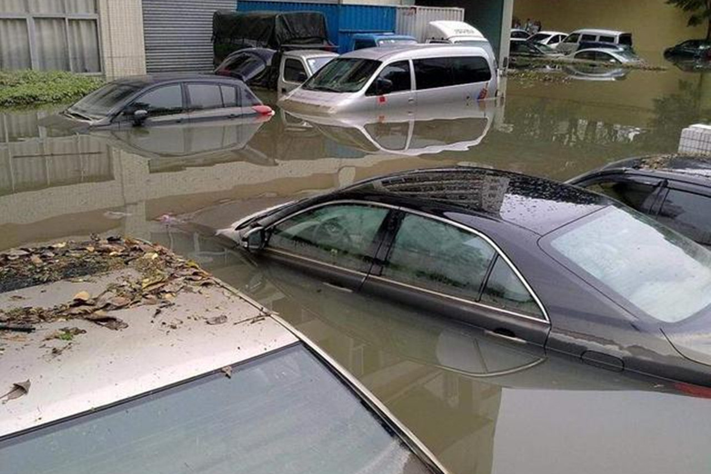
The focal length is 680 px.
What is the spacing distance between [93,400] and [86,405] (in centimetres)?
2

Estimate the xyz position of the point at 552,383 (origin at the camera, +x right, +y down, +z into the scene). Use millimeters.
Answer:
(1098, 816, 3807)

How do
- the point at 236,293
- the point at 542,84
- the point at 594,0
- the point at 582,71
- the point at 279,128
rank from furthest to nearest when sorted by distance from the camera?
the point at 594,0, the point at 582,71, the point at 542,84, the point at 279,128, the point at 236,293

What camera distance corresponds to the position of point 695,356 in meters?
3.47

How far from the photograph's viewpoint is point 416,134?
13508 millimetres

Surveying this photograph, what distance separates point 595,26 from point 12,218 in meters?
48.4

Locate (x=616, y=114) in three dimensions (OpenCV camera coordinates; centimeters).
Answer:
(685, -323, 1798)

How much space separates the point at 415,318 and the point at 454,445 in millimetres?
1063

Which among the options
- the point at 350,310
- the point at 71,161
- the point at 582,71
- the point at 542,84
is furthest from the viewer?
the point at 582,71

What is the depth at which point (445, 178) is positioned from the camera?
507cm

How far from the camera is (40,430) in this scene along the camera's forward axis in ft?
6.11

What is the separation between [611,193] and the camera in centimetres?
617

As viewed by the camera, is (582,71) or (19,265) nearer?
(19,265)

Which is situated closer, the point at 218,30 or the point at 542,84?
the point at 218,30

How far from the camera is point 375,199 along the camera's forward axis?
4.75 m

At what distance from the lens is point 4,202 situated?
8.13 metres

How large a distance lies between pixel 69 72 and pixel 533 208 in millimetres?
15761

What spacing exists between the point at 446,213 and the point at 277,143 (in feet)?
26.9

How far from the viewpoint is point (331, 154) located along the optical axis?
11648 mm

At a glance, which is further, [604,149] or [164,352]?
[604,149]

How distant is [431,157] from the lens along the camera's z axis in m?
11.7

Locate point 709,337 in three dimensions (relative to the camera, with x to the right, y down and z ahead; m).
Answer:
(1.85, 0.52, 3.58)

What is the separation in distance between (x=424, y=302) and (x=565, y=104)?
54.5 ft
